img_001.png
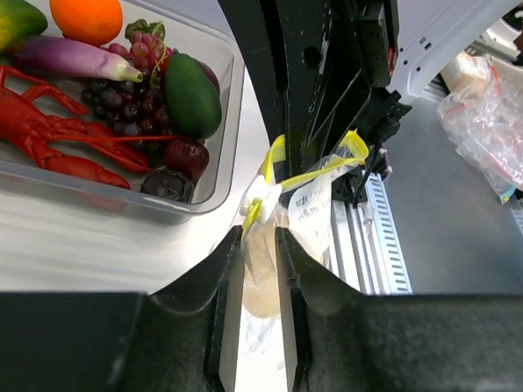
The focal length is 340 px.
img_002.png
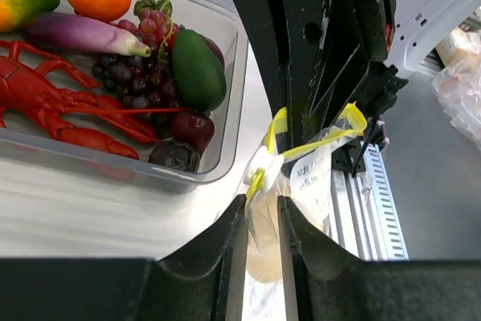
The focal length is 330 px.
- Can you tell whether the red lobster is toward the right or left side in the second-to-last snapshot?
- Left
